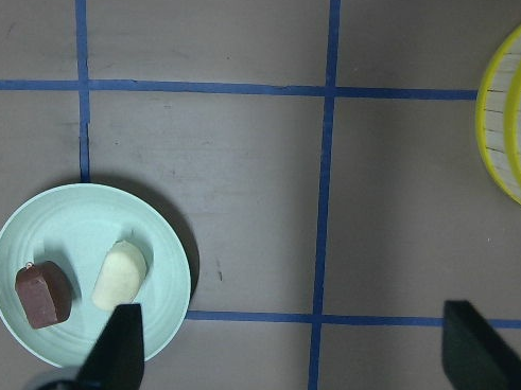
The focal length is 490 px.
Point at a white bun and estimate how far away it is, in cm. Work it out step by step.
Location: (119, 273)
Edge pixels: (104, 310), (136, 246)
Apparent size = sqrt((136 - 104)^2 + (310 - 246)^2) = 72 px
True size: about 6.6 cm
Depth = focal length * true size / apparent size = 490 * 6.6 / 72 = 44.9 cm
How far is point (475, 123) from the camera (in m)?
0.480
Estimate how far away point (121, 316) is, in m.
0.136
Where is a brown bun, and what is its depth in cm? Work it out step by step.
Location: (42, 294)
Edge pixels: (34, 265), (57, 323)
Apparent size = sqrt((57 - 34)^2 + (323 - 265)^2) = 62 px
True size: about 6.0 cm
Depth = focal length * true size / apparent size = 490 * 6.0 / 62 = 47.4 cm
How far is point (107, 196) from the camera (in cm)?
48.2
